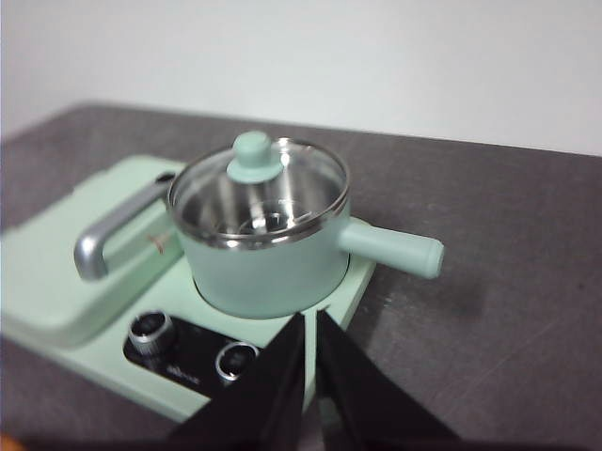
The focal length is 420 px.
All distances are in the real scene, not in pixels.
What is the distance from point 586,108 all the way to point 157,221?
0.60 m

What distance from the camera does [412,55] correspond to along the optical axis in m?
0.66

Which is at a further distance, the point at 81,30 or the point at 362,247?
the point at 81,30

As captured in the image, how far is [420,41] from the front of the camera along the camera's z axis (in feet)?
2.12

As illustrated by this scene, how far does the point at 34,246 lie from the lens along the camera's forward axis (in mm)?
415

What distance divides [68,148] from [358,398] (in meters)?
0.86

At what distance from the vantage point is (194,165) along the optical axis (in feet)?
1.29

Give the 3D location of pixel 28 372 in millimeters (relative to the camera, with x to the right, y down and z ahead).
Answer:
(-265, 141, 402)

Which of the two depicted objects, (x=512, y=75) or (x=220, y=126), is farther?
(x=220, y=126)

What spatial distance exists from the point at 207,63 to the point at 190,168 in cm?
50.5

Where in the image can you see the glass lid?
(259, 193)

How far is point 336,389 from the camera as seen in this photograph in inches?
3.34

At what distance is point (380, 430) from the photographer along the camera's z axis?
0.07 meters

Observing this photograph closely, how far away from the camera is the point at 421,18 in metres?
0.63

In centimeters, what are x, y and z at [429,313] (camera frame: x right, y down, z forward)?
(12.1, 9.0, 42.5)

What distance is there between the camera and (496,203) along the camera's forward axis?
1.840 ft

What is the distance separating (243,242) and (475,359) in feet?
0.77

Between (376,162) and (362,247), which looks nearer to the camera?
(362,247)

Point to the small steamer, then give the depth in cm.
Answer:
(264, 258), 32.0 cm
